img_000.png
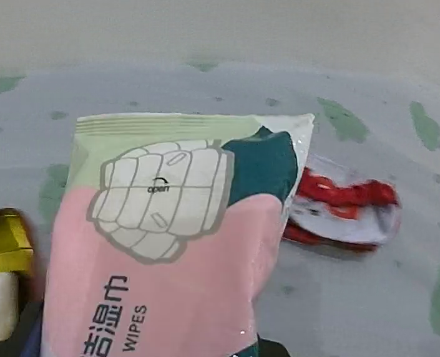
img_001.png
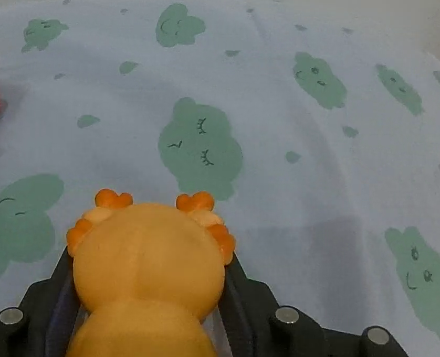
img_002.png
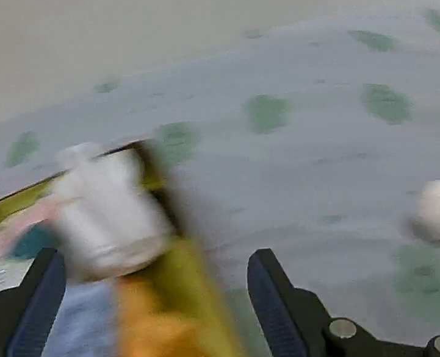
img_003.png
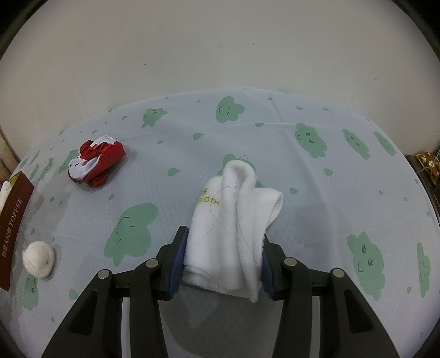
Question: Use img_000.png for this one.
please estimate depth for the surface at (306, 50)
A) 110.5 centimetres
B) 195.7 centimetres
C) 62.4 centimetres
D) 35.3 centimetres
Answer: D

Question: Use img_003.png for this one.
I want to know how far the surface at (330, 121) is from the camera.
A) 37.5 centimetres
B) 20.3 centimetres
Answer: B

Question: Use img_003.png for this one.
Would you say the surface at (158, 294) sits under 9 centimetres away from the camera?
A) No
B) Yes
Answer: B

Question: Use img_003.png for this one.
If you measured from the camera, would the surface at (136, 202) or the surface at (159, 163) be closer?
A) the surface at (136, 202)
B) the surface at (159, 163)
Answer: A

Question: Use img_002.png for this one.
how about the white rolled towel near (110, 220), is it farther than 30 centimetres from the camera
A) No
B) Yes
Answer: A

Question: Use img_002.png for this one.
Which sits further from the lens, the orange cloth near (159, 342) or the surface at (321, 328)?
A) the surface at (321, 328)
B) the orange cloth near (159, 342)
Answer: B

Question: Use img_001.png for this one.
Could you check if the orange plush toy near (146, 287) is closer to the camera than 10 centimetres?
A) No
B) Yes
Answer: B

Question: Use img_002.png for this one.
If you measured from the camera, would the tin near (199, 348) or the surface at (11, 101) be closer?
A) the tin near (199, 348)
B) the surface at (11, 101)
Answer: A

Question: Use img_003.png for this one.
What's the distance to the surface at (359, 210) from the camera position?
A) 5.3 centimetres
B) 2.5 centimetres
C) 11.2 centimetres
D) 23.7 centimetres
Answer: C

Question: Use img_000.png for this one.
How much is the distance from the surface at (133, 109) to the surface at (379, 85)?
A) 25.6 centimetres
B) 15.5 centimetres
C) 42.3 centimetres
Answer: A

